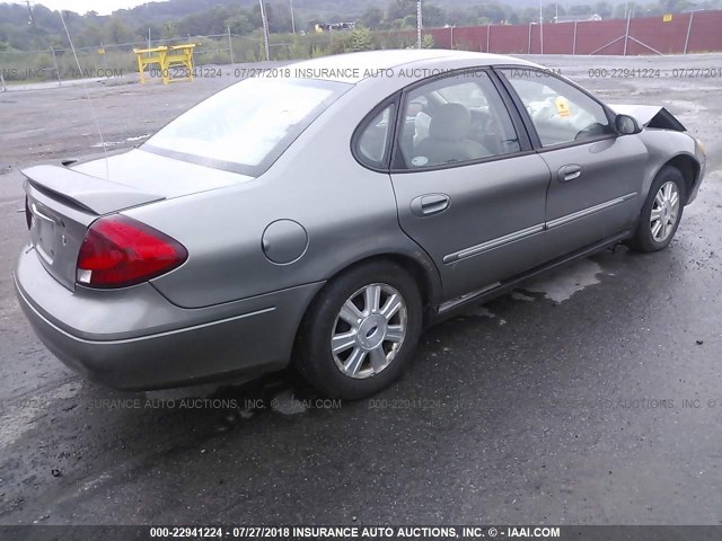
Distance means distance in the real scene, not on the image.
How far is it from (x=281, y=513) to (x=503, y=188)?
203 cm

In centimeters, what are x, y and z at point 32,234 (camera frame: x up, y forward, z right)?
(18, 298, -163)

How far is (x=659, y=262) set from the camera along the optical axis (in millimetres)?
4539

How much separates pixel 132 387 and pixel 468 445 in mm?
1452

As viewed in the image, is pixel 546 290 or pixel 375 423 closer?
pixel 375 423

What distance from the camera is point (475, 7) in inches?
2133

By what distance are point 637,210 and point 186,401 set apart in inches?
131

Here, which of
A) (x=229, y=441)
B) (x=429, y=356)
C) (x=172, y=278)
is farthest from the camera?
(x=429, y=356)

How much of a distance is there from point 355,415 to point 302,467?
1.43 ft

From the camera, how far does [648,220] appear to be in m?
4.45

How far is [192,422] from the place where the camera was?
290 centimetres

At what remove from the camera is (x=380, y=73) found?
3.12m

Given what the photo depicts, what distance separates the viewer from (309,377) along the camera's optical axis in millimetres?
2861

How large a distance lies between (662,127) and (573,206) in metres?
1.48

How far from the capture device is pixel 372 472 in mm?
2535

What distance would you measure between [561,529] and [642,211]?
2882 millimetres

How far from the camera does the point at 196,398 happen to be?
10.1ft

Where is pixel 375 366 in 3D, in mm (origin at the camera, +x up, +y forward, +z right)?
(-486, 3037, 71)

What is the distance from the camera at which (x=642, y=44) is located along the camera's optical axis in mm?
32844

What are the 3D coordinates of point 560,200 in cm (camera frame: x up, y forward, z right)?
(43, 368, 122)

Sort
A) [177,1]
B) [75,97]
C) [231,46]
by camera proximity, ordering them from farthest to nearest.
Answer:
[177,1] → [231,46] → [75,97]

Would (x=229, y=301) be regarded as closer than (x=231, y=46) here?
Yes
